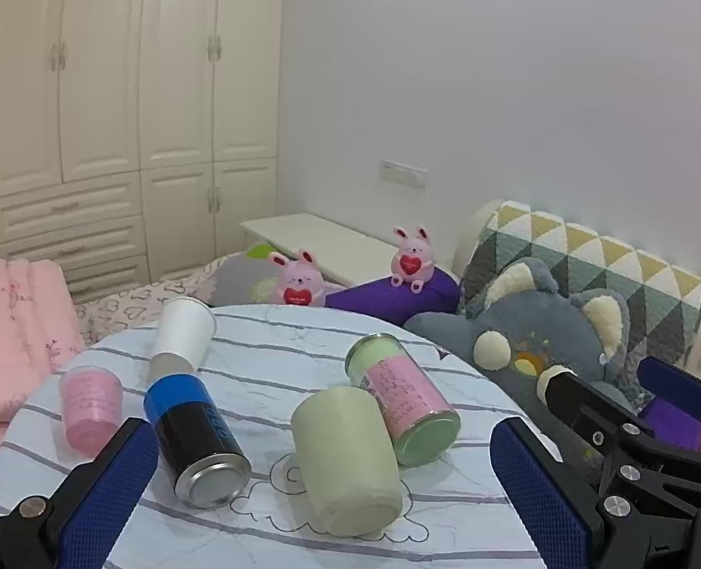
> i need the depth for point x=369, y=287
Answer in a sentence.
In camera coordinates, point x=369, y=287 has a depth of 1.01 m.
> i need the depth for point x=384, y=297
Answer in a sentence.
In camera coordinates, point x=384, y=297 has a depth of 0.98 m.
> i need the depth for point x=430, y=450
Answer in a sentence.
In camera coordinates, point x=430, y=450 has a depth of 0.33 m.
